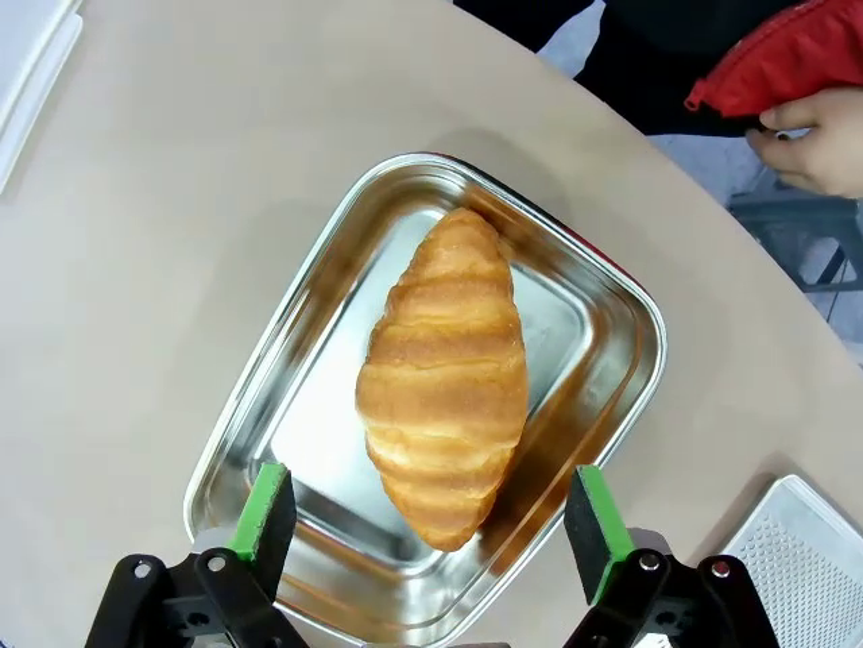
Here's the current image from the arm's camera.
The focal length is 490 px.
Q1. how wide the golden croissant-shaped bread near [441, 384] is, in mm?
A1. Approximately 63 millimetres.

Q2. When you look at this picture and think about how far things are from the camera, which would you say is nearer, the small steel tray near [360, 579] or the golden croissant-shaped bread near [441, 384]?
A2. The golden croissant-shaped bread.

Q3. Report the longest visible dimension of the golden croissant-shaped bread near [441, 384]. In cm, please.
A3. Approximately 12.4 centimetres.

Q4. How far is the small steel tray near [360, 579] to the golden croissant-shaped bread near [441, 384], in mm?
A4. Approximately 117 millimetres.

